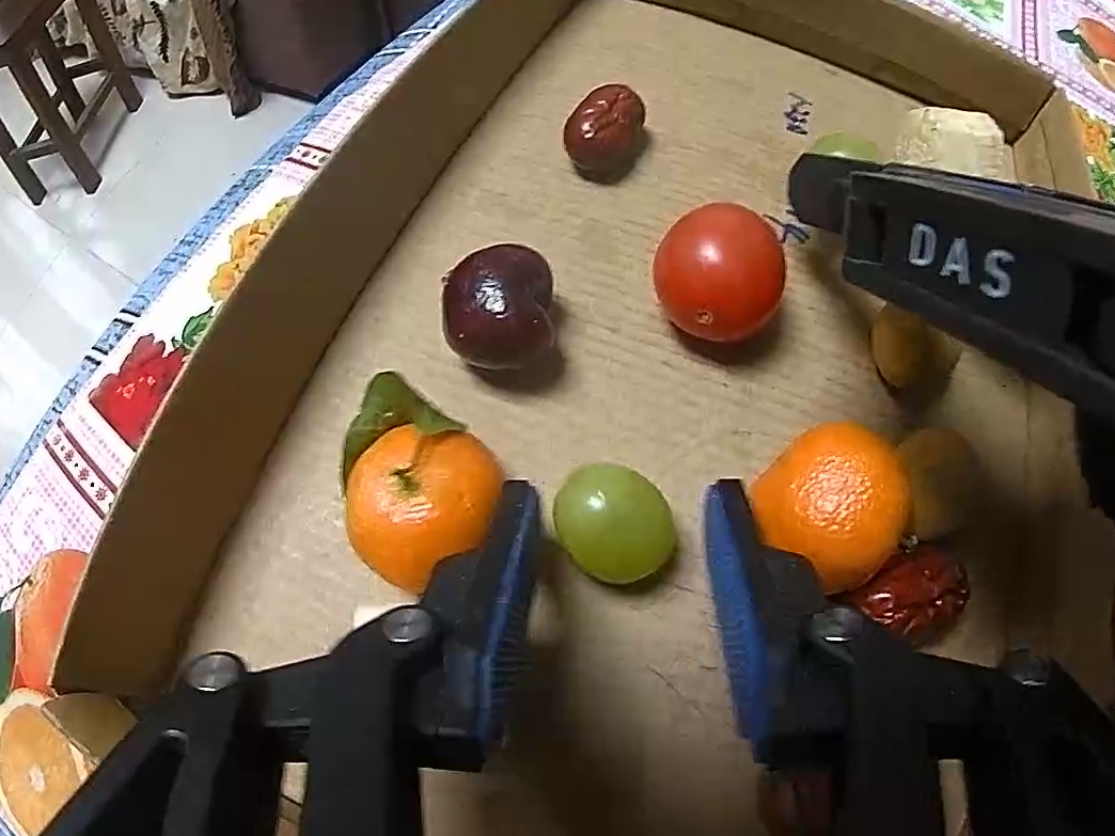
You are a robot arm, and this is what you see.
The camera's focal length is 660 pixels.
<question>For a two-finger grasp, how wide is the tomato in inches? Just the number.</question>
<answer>1.3</answer>
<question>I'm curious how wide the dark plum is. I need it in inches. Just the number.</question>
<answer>1.0</answer>
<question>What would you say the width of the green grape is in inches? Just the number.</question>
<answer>1.1</answer>
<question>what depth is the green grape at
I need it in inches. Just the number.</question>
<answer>4.9</answer>
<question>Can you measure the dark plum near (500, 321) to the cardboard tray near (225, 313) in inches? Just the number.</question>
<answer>2.4</answer>
